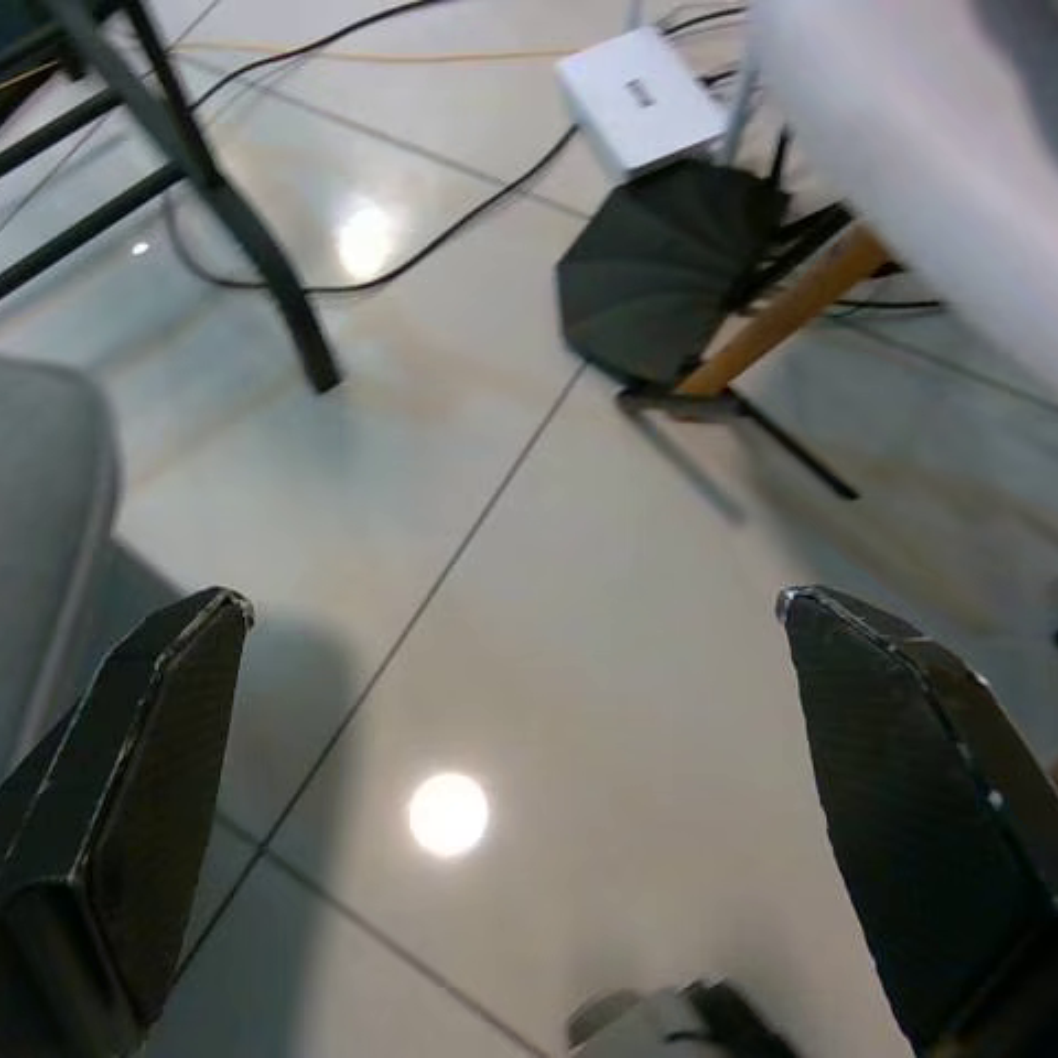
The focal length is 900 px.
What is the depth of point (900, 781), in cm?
8.2
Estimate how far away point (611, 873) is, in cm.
57.0
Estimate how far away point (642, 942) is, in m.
0.551
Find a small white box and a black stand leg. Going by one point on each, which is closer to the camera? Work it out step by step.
Small white box: at (644, 111), depth ≈ 79.4 cm
Black stand leg: at (168, 120), depth ≈ 68.6 cm
Depths: 68.6 < 79.4
Closer to the camera: black stand leg
